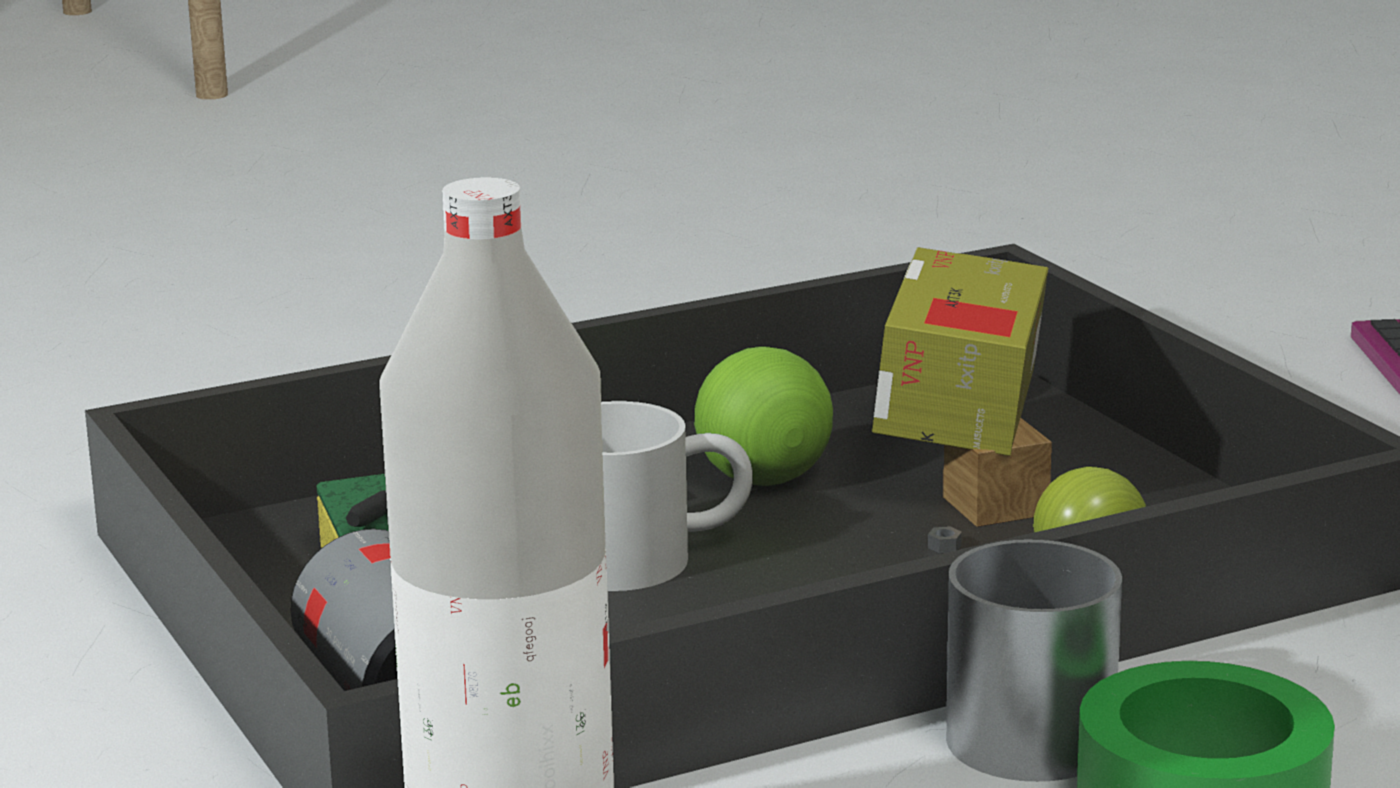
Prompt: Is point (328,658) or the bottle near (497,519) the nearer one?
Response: The bottle near (497,519) is in front.

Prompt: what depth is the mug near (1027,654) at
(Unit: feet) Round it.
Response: Roughly 4 ft.

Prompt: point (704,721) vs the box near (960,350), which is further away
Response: That's the box near (960,350).

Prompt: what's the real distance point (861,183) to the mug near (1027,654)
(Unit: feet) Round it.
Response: Best guess: 3 ft.

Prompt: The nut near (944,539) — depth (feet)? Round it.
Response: That's 5 ft.

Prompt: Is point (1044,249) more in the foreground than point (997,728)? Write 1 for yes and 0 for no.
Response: 0

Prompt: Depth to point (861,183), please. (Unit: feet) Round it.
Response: About 7 ft from the camera.

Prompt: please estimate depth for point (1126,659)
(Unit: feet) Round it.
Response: That's 5 ft.

